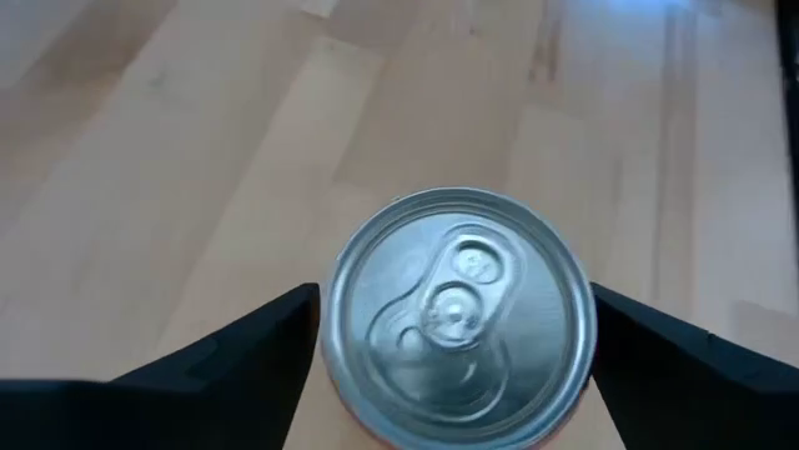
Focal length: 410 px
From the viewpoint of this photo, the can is 3.4 inches away.
